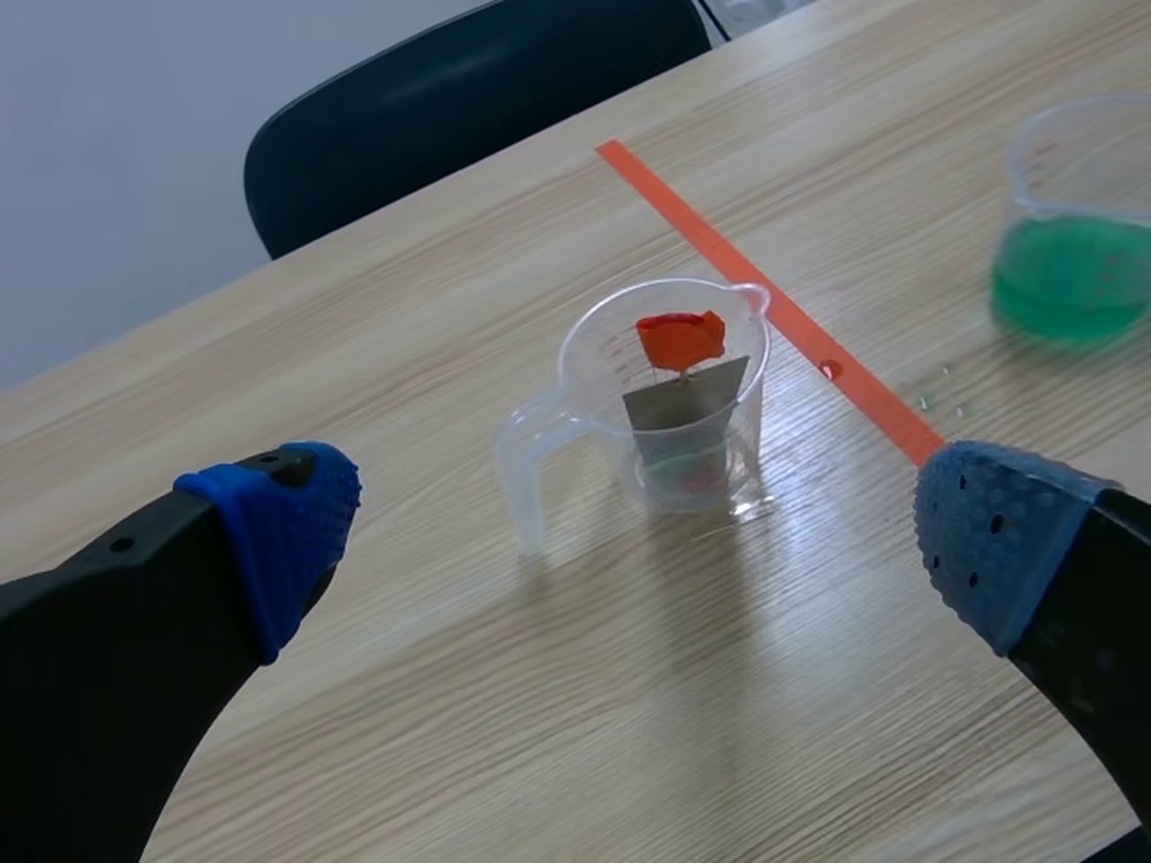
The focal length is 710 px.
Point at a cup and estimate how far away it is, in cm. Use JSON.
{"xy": [680, 468], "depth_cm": 31.3}
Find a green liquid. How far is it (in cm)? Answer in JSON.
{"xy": [1072, 277], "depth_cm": 32.7}
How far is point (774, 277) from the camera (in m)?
0.44
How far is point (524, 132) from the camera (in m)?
0.64
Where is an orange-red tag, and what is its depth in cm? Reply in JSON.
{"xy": [680, 340], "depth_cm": 20.0}
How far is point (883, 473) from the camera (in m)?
0.34
